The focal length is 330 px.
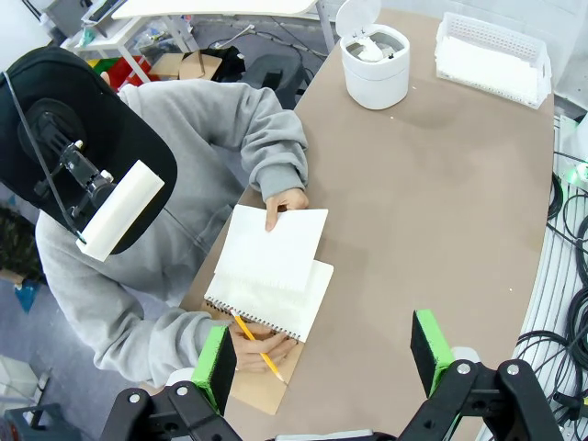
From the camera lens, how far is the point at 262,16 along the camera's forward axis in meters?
2.333

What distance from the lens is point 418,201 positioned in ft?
1.914

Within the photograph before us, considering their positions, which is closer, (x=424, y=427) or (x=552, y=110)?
(x=424, y=427)

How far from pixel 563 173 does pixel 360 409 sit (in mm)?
751

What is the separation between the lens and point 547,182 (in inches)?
20.89

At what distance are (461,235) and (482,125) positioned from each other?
0.873ft

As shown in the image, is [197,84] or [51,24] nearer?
[197,84]

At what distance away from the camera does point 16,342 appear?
173.8 cm

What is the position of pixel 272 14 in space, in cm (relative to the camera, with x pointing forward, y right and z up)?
(95.1, -6.8, 70.2)

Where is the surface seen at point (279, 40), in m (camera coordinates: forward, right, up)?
(2.181, -0.096, 1.352)

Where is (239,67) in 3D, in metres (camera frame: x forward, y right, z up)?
(1.555, -0.274, 0.806)

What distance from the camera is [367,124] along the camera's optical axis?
67.3 cm

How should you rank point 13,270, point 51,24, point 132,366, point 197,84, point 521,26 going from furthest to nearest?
point 51,24 > point 13,270 > point 521,26 > point 197,84 > point 132,366

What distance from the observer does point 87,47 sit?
1551mm

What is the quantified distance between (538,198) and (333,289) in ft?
1.457

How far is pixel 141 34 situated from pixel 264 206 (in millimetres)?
2738

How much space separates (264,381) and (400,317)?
0.830ft

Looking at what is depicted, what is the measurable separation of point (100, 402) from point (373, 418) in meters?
1.696

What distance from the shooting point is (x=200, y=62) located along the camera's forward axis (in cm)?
153.2

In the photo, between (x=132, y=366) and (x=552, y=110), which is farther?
(x=552, y=110)

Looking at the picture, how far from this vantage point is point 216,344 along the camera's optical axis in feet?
0.401

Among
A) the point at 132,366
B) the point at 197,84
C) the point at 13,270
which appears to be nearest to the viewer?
the point at 132,366

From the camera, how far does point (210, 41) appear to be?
2386 millimetres
